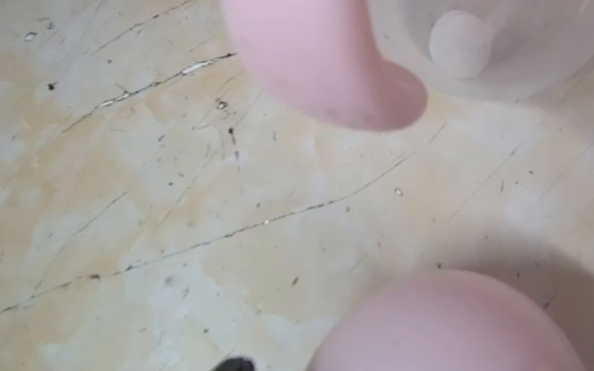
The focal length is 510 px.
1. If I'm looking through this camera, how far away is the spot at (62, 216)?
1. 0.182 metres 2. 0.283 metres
1
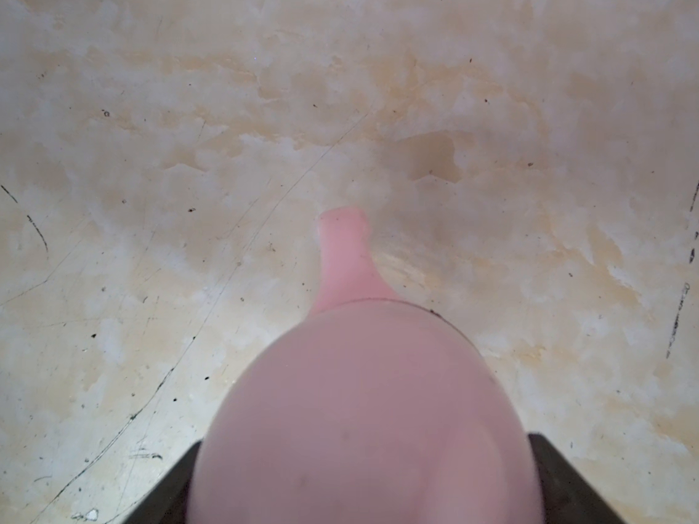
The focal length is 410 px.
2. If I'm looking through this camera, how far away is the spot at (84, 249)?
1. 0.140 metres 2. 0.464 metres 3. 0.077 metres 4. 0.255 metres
4
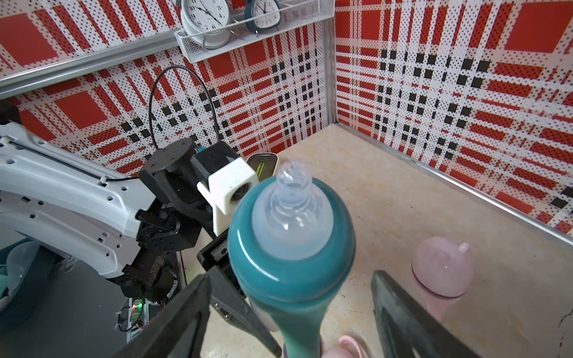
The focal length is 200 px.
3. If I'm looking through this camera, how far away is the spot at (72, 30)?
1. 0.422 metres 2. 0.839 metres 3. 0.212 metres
1
